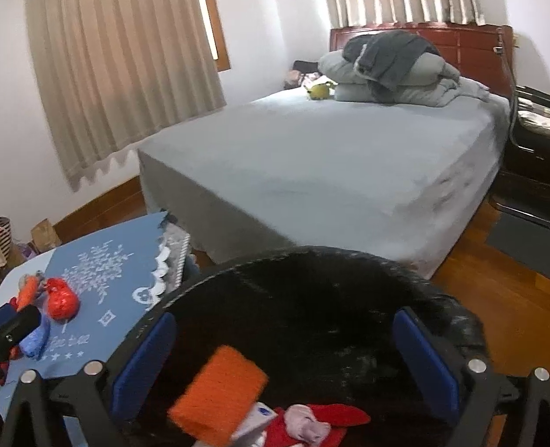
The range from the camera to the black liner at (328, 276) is 29 centimetres.
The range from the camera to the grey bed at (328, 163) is 65 centimetres.
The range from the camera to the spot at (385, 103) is 122 centimetres.
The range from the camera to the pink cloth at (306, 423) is 25 centimetres.
